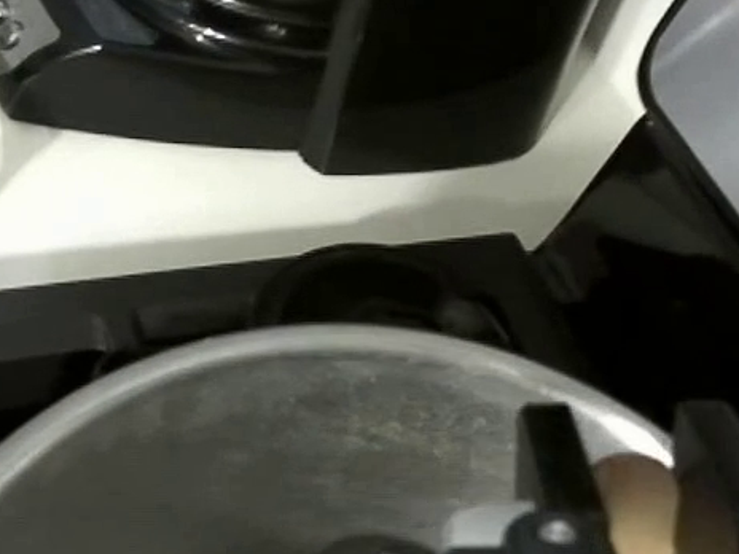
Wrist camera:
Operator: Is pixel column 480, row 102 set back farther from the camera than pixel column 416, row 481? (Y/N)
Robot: Y.
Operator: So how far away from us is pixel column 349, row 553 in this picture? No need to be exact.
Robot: About 12 cm.
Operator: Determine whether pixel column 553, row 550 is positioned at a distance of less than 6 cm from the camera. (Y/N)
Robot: N.
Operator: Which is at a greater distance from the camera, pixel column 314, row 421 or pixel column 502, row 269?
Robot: Pixel column 502, row 269.
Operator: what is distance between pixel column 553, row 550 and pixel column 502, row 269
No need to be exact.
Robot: About 32 cm.
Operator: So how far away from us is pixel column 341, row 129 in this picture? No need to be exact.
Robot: About 46 cm.
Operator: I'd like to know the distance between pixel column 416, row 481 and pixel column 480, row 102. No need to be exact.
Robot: About 24 cm.
